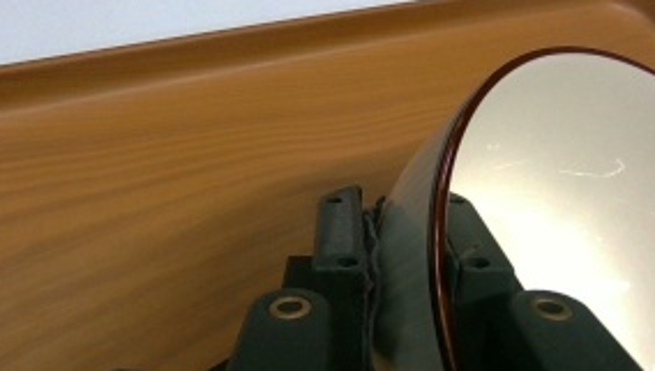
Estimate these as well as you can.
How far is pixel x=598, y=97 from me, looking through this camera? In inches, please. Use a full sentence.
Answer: The camera is separated from pixel x=598, y=97 by 5.9 in.
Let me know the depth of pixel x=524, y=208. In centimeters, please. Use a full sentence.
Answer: The distance from the camera to pixel x=524, y=208 is 17.0 cm.
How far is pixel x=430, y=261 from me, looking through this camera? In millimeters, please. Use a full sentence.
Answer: Pixel x=430, y=261 has a depth from the camera of 81 mm.
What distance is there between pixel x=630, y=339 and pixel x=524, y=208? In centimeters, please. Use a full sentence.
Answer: The estimated distance from pixel x=524, y=208 to pixel x=630, y=339 is 5.6 cm.
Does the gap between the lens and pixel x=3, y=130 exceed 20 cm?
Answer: no
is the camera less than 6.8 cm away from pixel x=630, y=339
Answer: no
